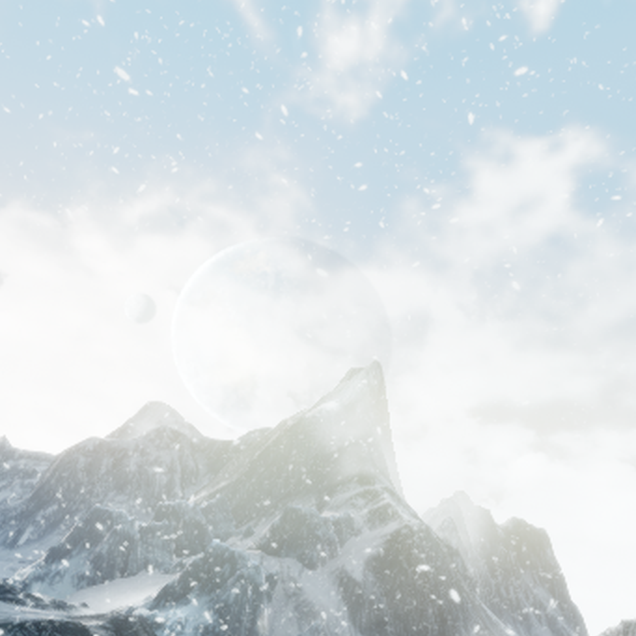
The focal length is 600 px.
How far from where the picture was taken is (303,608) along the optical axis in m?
36.7

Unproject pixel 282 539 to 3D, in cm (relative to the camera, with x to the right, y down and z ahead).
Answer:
(-264, 1722, 4338)

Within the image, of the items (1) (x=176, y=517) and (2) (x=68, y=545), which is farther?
(1) (x=176, y=517)

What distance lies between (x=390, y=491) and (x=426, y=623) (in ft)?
56.0

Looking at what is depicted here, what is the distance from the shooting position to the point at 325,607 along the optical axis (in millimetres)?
37113

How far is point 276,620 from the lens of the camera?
35.6 metres

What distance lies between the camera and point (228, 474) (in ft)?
208

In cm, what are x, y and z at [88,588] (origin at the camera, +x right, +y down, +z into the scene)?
(-1617, 1954, 4070)

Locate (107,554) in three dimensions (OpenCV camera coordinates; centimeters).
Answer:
(-1576, 1824, 4347)

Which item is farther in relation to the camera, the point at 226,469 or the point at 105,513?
the point at 226,469

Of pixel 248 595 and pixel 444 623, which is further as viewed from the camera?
pixel 444 623

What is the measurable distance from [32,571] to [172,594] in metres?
12.2

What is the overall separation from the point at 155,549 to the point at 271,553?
37.1ft

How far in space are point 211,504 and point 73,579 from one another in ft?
54.2

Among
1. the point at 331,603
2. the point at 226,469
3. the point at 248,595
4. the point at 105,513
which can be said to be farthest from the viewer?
the point at 226,469

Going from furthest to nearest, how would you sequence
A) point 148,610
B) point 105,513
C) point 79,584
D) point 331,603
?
point 105,513 → point 79,584 → point 331,603 → point 148,610

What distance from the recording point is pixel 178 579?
117 feet

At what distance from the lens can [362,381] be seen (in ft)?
250

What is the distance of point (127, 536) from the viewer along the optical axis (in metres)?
45.9

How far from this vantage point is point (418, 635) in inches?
1462

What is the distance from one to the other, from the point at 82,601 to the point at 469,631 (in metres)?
26.3

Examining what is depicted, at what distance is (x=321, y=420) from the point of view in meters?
69.3

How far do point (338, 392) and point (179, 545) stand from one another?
106 feet
